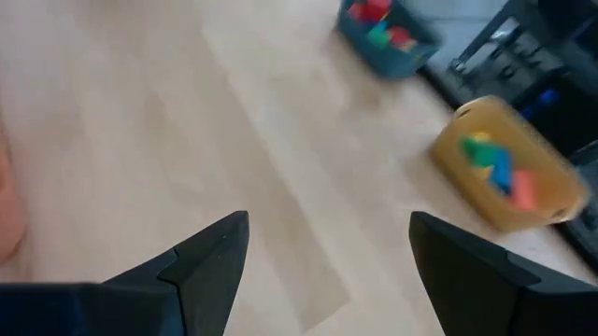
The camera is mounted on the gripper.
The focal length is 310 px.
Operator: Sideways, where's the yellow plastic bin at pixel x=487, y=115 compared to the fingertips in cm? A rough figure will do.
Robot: Right 22 centimeters
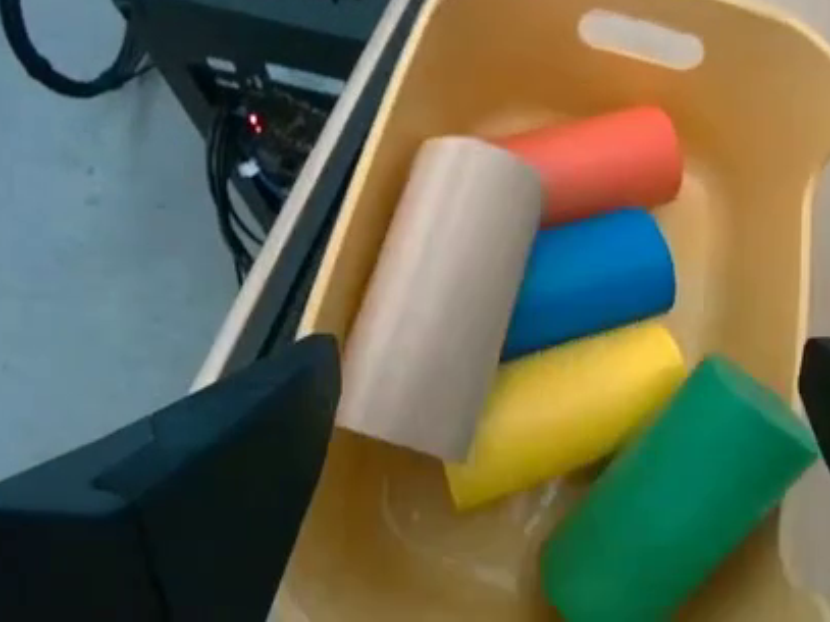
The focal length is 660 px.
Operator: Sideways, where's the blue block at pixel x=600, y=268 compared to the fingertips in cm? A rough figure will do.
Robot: Right 1 centimeter
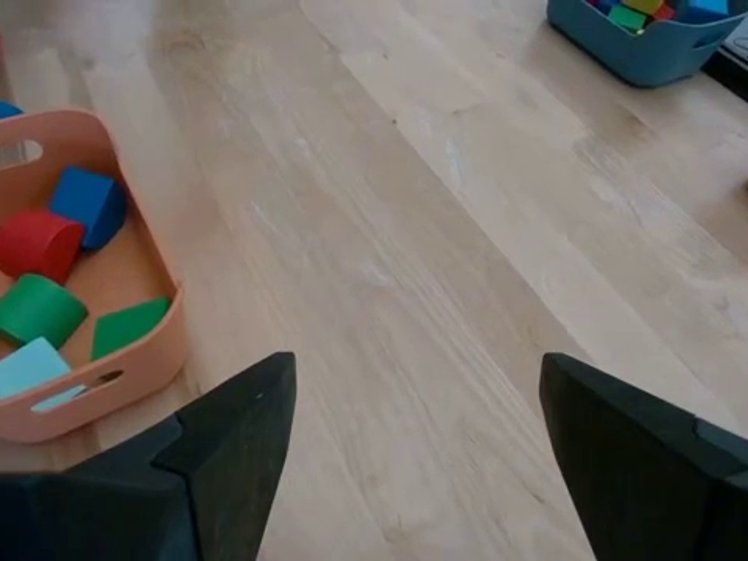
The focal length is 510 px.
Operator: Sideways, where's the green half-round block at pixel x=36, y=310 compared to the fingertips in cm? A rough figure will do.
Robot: Left 17 centimeters
